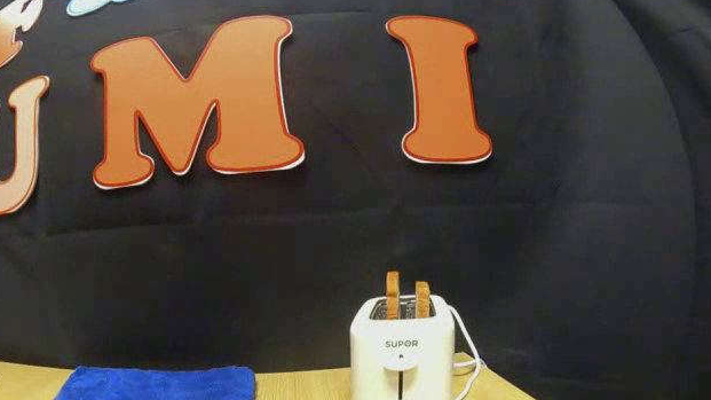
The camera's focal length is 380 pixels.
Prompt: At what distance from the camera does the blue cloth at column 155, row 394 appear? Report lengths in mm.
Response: Estimated at 424mm.

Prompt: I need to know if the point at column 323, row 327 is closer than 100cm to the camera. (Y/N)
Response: Y

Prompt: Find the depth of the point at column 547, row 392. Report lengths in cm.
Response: Maybe 54.8cm.

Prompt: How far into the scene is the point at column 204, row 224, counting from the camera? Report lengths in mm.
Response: Close to 544mm.

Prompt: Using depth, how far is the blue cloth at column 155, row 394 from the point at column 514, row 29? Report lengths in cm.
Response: My estimate is 98.4cm.

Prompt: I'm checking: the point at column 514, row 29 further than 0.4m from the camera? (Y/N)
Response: Y

